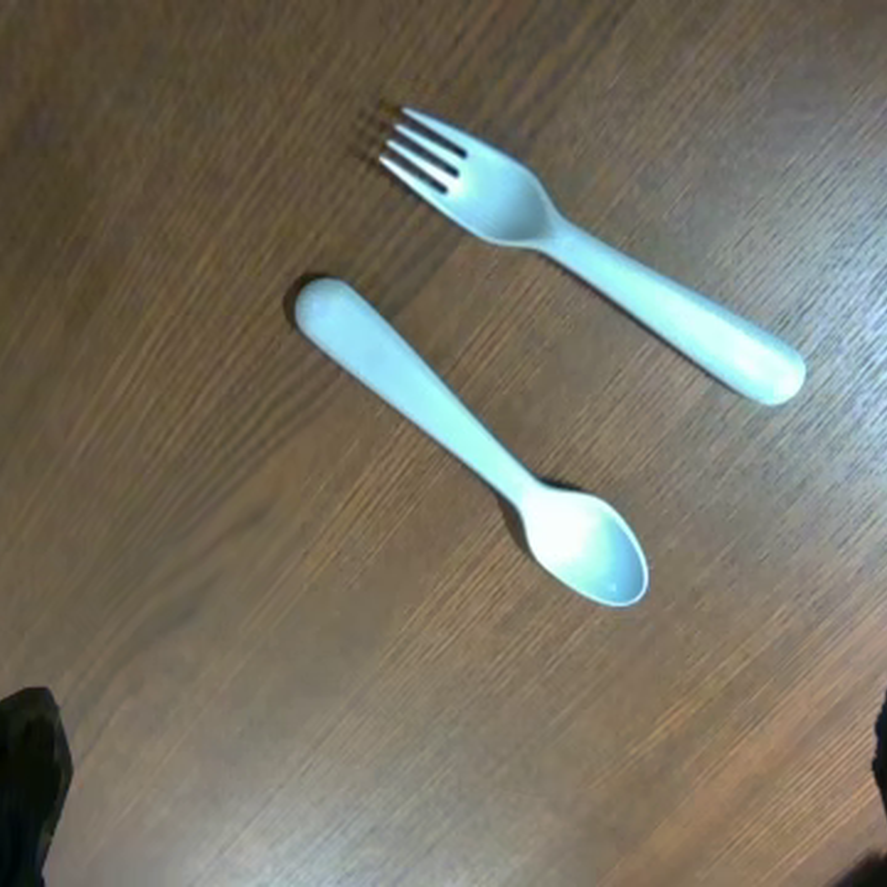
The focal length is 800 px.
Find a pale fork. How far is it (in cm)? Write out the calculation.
Location: (454, 171)
Edges: (392, 136), (802, 382)
Apparent size = sqrt((802 - 392)^2 + (382 - 136)^2) = 478 px
True size: about 15.9 cm
Depth = focal length * true size / apparent size = 800 * 15.9 / 478 = 26.6 cm
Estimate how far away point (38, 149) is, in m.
0.25
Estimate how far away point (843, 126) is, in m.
0.25
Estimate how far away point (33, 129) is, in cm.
24.7
